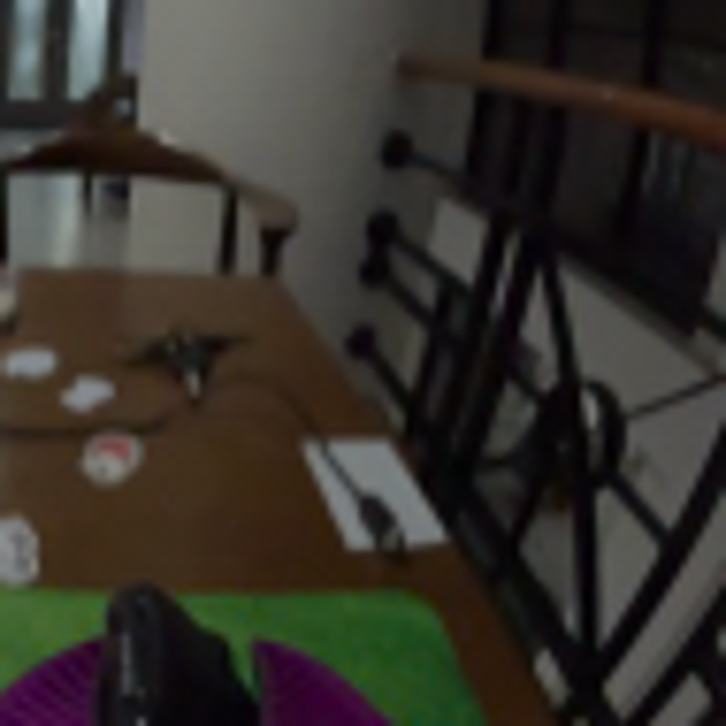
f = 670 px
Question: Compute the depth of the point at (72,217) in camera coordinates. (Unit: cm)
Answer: 345.1 cm.

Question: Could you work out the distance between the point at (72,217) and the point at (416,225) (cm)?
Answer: 254.0 cm.

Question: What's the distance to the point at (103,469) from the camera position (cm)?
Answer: 34.3 cm.

